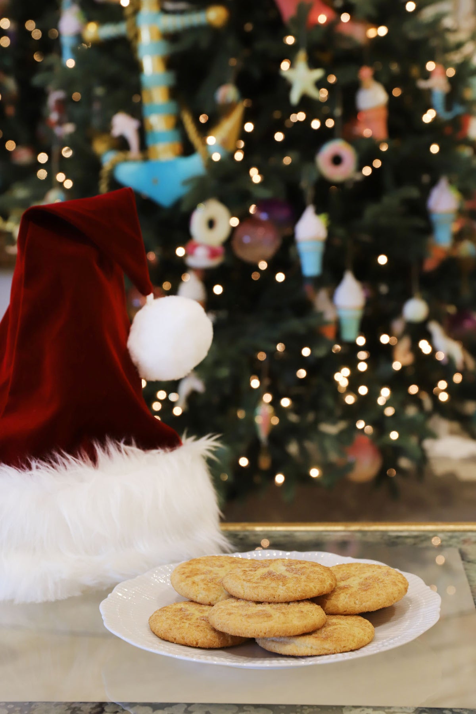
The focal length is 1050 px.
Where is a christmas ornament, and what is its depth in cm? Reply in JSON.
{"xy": [371, 106], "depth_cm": 156.1}
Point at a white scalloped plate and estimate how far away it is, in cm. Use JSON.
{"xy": [251, 656], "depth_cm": 84.6}
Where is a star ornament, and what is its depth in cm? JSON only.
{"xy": [302, 78], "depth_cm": 151.3}
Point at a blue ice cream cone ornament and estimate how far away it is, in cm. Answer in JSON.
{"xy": [350, 306], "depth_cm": 157.3}
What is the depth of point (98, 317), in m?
0.995
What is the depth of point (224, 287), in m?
1.697
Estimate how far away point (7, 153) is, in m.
1.869
